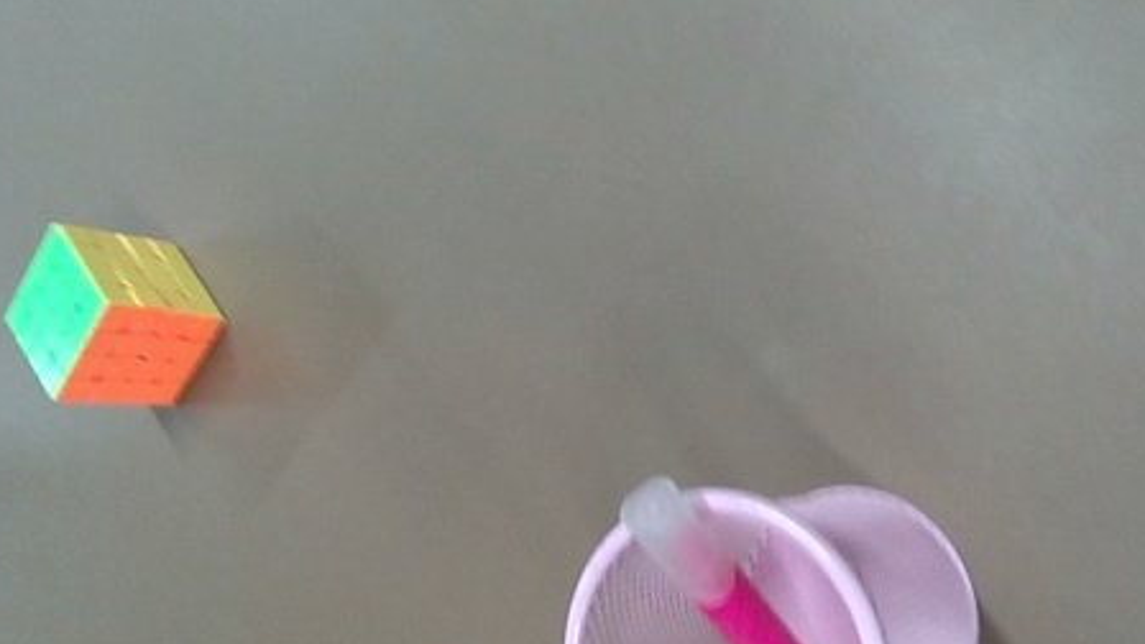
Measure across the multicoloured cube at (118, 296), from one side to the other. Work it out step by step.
Actual size ≈ 8.1 cm
Edges: (101, 403), (128, 236)
Size in pixels = sqrt((128 - 101)^2 + (403 - 236)^2) = 169 px
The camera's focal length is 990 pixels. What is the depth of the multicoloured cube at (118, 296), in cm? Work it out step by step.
Distance from the camera = focal length * actual size / size in pixels = 990 * 8.1 / 169 = 47.4 cm
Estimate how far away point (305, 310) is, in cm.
45.7
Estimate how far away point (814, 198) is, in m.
0.337
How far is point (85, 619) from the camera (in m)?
0.533
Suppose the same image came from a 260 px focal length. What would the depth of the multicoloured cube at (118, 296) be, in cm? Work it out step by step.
Distance from the camera = focal length * actual size / size in pixels = 260 * 8.1 / 169 = 12.5 cm
